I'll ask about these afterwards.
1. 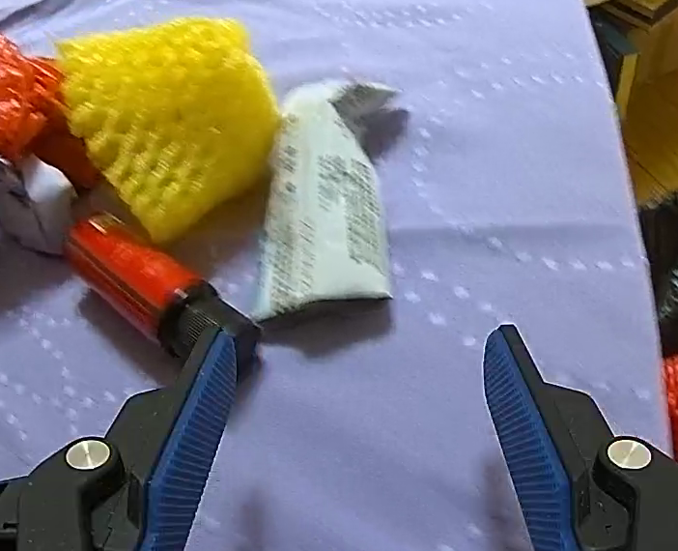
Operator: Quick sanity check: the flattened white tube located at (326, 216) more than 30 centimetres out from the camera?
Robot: no
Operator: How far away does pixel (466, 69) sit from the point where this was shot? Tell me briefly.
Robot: 21.4 centimetres, roughly.
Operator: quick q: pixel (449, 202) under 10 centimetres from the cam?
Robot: no
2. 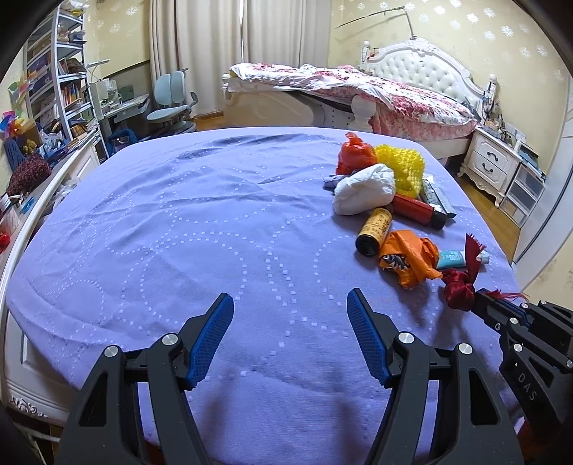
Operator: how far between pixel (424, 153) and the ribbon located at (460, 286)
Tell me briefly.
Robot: Around 35.6 centimetres, point to point.
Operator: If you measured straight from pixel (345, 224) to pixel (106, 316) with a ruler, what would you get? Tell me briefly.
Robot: It comes to 24.7 centimetres.
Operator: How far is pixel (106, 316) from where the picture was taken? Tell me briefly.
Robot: Maybe 13.4 centimetres.
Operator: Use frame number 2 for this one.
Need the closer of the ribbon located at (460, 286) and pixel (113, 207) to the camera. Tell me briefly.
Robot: The ribbon located at (460, 286) is in front.
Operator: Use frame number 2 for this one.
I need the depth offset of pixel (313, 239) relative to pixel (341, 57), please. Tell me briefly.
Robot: That's about -221.9 centimetres.
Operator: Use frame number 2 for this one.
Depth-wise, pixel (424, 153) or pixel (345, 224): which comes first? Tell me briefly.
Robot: pixel (345, 224)
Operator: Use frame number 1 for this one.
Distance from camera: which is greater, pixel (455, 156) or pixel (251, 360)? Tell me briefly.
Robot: Pixel (455, 156) is farther.
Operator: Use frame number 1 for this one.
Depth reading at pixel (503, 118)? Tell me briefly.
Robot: It's roughly 19.5 centimetres from the lens.
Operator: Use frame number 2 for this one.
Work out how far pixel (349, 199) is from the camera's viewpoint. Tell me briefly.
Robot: 20.8 centimetres, roughly.
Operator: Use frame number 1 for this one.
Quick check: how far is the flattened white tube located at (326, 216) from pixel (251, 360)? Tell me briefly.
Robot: About 4.4 centimetres, straight-line.
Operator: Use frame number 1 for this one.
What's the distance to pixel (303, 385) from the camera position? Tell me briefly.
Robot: Roughly 15.3 centimetres.
